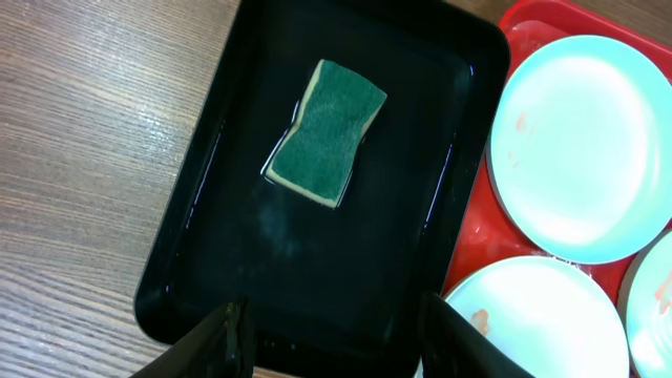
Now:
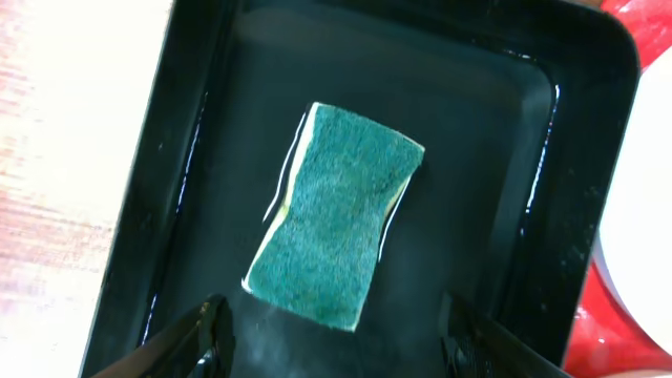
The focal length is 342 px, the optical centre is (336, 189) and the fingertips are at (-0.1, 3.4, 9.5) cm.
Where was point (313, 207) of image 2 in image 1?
[316, 122]
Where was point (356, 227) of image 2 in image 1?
[342, 137]
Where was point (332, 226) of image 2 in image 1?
[328, 134]
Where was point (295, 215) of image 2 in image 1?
[304, 128]
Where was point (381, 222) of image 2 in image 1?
[358, 138]
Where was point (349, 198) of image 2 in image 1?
[339, 118]
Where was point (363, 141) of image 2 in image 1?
[350, 84]
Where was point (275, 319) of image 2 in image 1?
[282, 203]
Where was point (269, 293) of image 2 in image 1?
[285, 173]
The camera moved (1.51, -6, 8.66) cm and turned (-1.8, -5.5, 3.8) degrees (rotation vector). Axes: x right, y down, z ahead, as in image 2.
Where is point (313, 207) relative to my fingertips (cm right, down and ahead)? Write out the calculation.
In image 1: (316, 122)
Lens distortion: small
Without the rotation = (316, 122) rotated by (1.8, 5.5, -3.8) degrees = (344, 111)
Shift in y = 111 - 207 = -96 px
Pixels from centre = 111 - 189 = -78 px
Depth = (focal length * move down - pixels from centre * move ahead) / shift = (342 * (-6) - (-78) * 8.66) / (-96) = (-2052 - (-675.48)) / (-96) = -1376.52 / (-96) = 14.3 cm
Right of the camera = (x - centre x) * depth / focal length = (313 - 336) * 14.3 / 342 = -1.0 cm
Down from the camera = (y - centre y) * depth / focal length = (207 - 189) * 14.3 / 342 = 0.8 cm
Offset = (right, down, depth) - fingertips = (-1.0, 0.8, 14.3) - (-0.1, 3.4, 9.5) = (-0.9, -2.6, 4.8) cm
Is that point where the fingertips would close? no
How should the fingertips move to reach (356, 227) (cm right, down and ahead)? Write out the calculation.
In image 1: (342, 137)
Lens distortion: small
Without the rotation = (342, 137) rotated by (1.8, 5.5, -3.8) degrees = (371, 124)
Shift in y = 124 - 227 = -103 px
Pixels from centre = 124 - 189 = -65 px
Depth = (focal length * move down - pixels from centre * move ahead) / shift = (342 * (-6) - (-65) * 8.66) / (-103) = (-2052 - (-562.9)) / (-103) = -1489.1 / (-103) = 14.5 cm
Right of the camera = (x - centre x) * depth / focal length = (356 - 336) * 14.5 / 342 = 0.8 cm
Down from the camera = (y - centre y) * depth / focal length = (227 - 189) * 14.5 / 342 = 1.6 cm
Offset = (right, down, depth) - fingertips = (0.8, 1.6, 14.5) - (-0.1, 3.4, 9.5) = (0.9, -1.8, 5.0) cm
Is that point where the fingertips would close? no
